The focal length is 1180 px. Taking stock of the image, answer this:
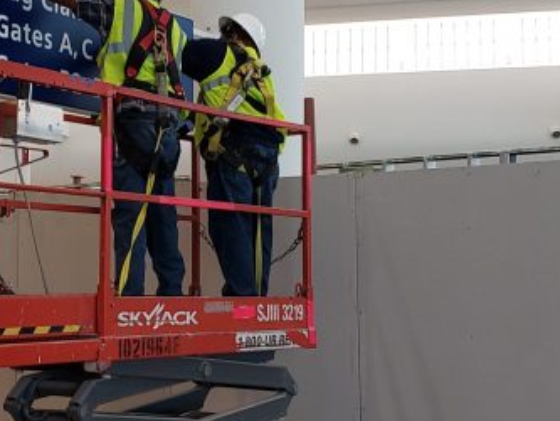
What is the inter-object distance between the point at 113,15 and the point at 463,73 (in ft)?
75.1

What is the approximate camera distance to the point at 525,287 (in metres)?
8.61

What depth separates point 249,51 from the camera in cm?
811

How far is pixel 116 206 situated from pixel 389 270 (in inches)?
99.5

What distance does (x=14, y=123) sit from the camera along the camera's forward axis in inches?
252

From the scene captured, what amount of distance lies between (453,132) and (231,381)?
2230 cm

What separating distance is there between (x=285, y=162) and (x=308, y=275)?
2515mm

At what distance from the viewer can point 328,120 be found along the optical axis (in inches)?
1191

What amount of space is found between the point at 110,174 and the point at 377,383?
348 cm

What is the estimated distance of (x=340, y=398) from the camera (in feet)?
29.8

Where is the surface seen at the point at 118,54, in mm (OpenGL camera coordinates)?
(-997, 960, -7173)

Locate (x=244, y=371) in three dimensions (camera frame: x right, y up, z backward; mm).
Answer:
(-230, -1020, -7545)

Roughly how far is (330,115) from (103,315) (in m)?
24.2

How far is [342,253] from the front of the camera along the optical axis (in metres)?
9.15

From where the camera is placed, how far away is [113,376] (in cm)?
659

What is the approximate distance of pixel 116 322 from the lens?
21.4 feet

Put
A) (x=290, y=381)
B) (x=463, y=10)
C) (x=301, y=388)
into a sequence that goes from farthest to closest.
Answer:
(x=463, y=10)
(x=301, y=388)
(x=290, y=381)

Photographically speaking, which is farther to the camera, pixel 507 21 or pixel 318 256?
pixel 507 21

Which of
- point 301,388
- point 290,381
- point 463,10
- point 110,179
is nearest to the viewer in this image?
point 110,179

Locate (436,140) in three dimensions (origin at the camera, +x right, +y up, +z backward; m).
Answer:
(3.81, 1.72, -29.23)

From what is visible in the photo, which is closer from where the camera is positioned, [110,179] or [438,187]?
[110,179]

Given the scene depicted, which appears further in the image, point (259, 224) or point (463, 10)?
point (463, 10)

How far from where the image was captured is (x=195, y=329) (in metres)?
7.07
